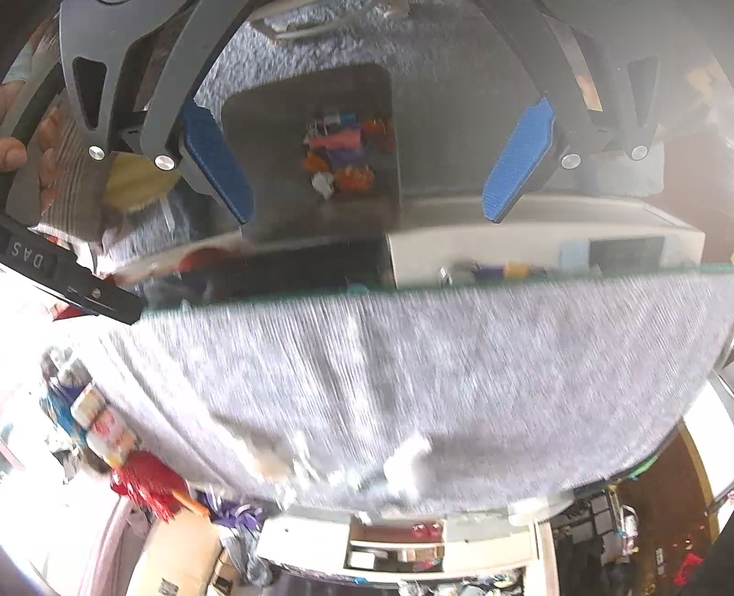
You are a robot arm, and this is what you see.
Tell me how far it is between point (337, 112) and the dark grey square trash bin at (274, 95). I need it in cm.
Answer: About 21.6cm
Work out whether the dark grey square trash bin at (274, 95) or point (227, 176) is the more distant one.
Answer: The dark grey square trash bin at (274, 95)
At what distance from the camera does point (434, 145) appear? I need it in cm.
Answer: About 43.4cm
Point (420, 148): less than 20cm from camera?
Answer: No
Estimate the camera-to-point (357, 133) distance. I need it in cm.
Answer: About 42.1cm
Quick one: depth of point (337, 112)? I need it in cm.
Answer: About 41.2cm
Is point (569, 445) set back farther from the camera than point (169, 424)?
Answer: No
